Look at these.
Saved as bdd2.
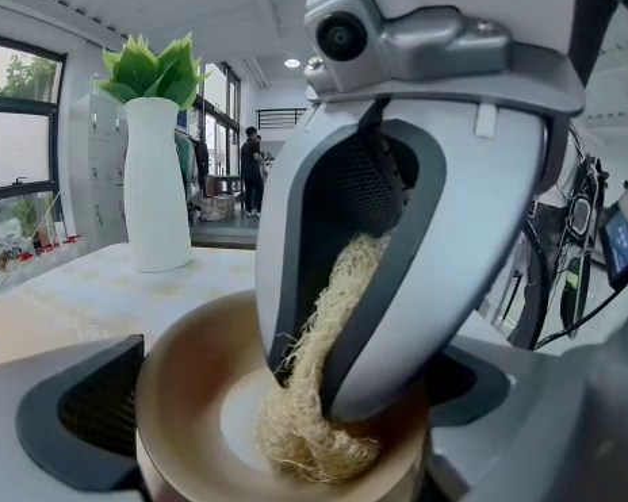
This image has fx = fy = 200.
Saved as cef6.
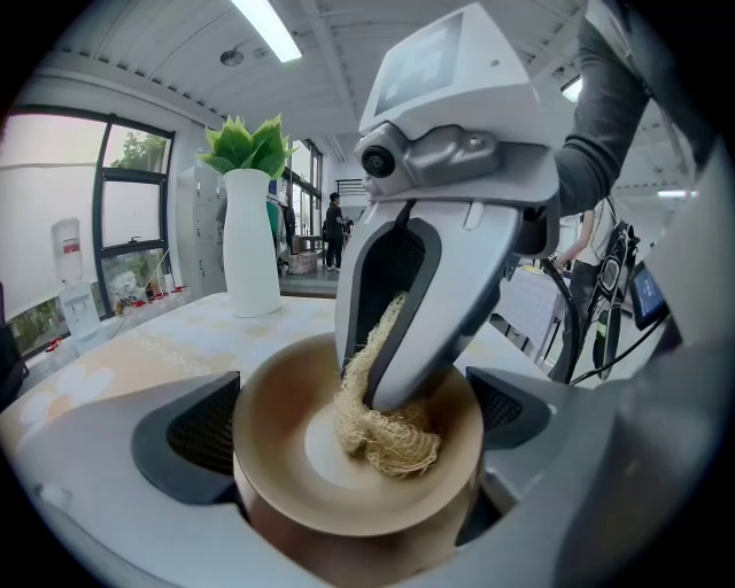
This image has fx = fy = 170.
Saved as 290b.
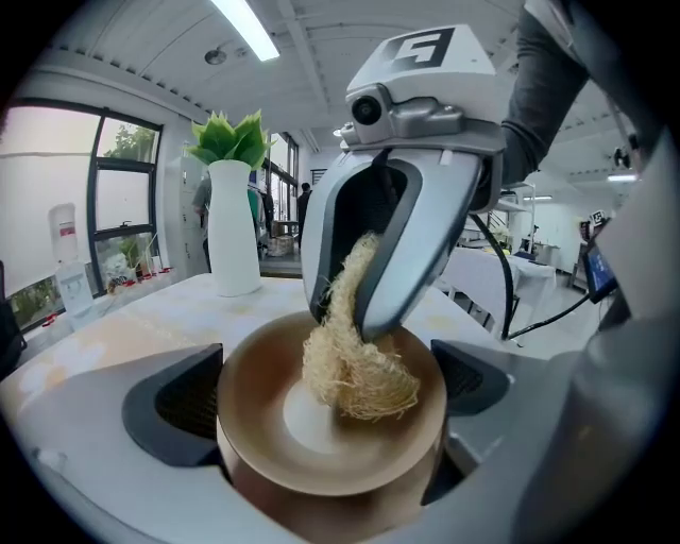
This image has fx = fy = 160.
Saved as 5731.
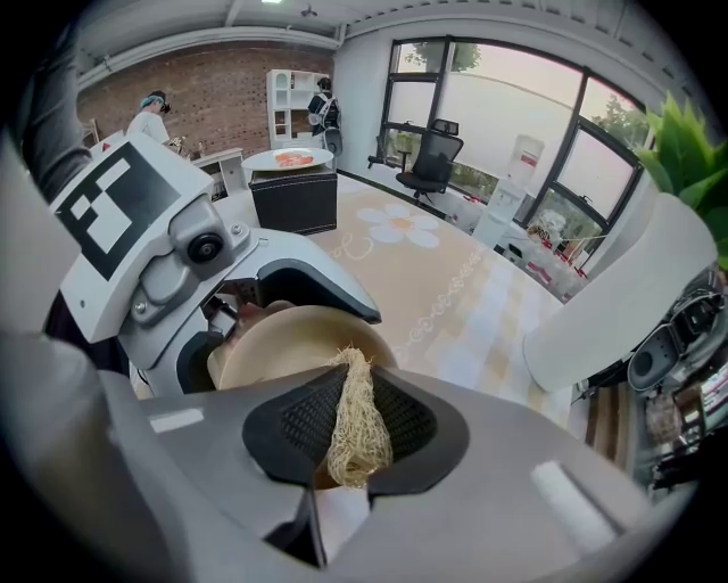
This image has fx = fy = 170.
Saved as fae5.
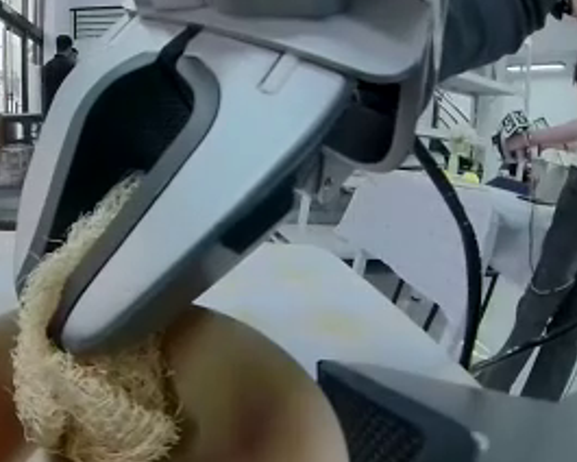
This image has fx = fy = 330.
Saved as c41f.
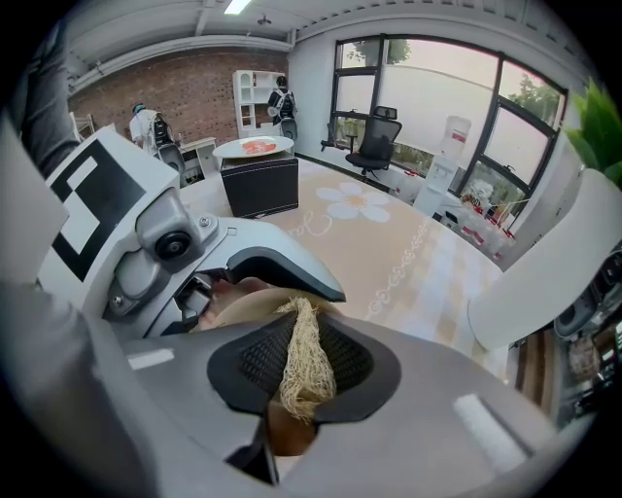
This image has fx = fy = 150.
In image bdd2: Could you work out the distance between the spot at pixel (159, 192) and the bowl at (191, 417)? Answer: Looks like 26.0 cm.
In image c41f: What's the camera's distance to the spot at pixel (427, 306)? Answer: Estimated at 15.2 cm.
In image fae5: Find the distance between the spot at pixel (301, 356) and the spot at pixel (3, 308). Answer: That's roughly 18.6 cm.
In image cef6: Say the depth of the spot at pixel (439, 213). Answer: Looks like 8.7 cm.
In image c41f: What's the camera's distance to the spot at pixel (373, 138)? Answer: Looks like 173.2 cm.
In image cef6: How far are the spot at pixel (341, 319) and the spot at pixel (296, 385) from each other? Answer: My estimate is 5.4 cm.
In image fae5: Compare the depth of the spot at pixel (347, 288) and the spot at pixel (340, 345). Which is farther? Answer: The spot at pixel (347, 288) is the farther one.
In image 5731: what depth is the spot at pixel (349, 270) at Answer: It's roughly 23.4 cm from the lens.
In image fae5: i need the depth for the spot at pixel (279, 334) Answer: About 20.7 cm.
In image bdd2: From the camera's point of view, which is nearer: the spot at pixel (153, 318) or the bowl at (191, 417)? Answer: The bowl at (191, 417) sits closer.
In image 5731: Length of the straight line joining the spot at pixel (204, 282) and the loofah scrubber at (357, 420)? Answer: Straight line: 11.9 cm.
